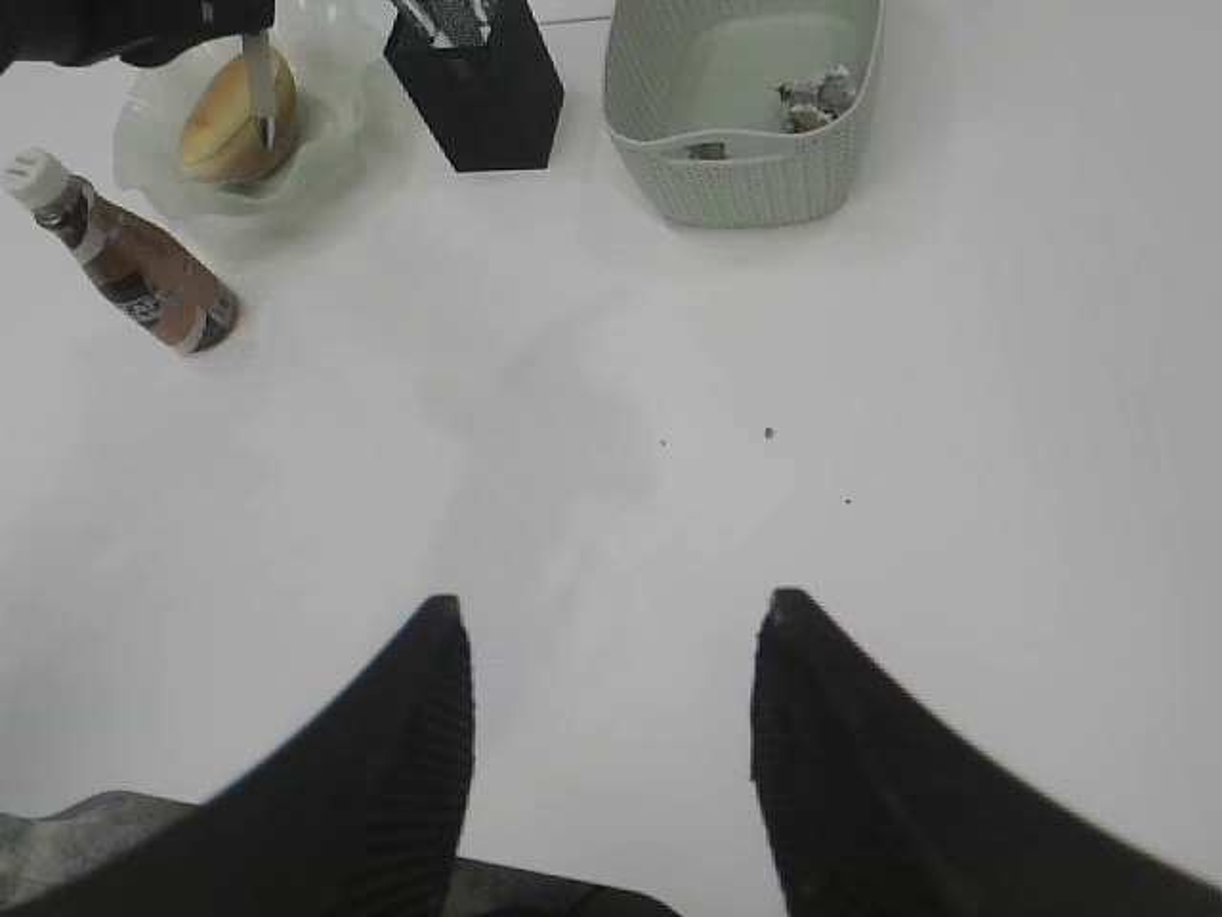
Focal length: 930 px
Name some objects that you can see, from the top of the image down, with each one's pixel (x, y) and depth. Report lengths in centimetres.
clear glass bowl: [331, 48], 75.0 cm
green plastic basket: [690, 100], 64.4 cm
crumpled plastic wrapper: [810, 104], 59.0 cm
black utensil holder: [493, 106], 60.6 cm
bread bun: [220, 142], 67.4 cm
brown sauce bottle: [128, 258], 58.4 cm

